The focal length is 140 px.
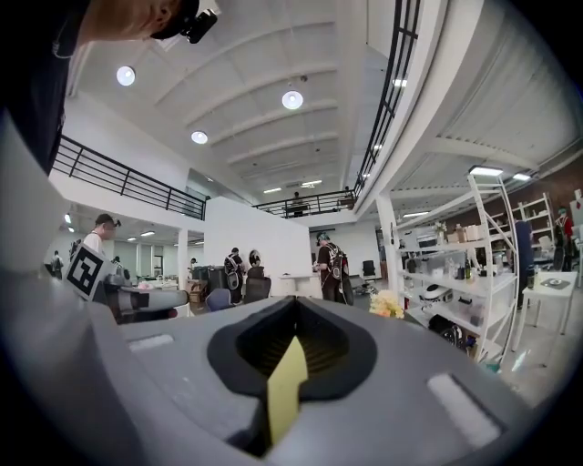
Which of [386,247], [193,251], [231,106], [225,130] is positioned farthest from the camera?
[193,251]

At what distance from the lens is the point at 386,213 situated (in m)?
2.617

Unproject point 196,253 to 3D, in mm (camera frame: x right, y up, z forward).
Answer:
(-5172, -1264, 6333)

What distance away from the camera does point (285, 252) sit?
12.845 ft

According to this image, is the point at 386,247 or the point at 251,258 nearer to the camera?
the point at 386,247

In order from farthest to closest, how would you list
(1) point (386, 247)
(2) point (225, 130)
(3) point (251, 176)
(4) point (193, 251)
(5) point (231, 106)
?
1. (3) point (251, 176)
2. (4) point (193, 251)
3. (2) point (225, 130)
4. (5) point (231, 106)
5. (1) point (386, 247)

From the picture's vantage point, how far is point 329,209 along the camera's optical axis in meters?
5.972

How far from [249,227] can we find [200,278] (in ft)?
7.233

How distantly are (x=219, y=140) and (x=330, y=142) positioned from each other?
5.067 m

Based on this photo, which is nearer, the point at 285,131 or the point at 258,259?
the point at 258,259

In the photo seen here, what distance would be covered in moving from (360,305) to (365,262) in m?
3.439

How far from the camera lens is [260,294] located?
167.0 centimetres

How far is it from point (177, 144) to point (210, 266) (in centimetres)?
495.4

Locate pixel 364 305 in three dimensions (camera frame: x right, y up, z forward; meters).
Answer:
(1.591, -1.709, 2.671)

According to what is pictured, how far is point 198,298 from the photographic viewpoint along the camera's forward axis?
3228 mm

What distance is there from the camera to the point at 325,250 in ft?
6.887

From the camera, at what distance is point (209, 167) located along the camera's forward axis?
218.72 inches

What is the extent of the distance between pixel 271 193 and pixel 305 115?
5635 millimetres

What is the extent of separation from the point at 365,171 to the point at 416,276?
358.5cm

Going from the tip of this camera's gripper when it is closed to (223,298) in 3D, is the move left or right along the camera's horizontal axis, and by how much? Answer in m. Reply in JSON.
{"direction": "left", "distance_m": 1.015}

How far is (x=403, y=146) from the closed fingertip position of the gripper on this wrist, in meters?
2.336

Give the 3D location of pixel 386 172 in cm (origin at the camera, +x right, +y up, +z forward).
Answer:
(166.4, 103.0, 209.9)

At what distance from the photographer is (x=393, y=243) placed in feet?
7.923

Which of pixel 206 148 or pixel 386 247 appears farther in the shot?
pixel 206 148

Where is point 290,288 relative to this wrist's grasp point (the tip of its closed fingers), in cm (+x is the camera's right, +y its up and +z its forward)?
(-9.3, -141.9, 319.3)

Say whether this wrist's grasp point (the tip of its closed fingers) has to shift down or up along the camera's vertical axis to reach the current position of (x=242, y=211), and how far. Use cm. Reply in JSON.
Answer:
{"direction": "up", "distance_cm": 66.4}

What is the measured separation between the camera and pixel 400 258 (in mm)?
2358
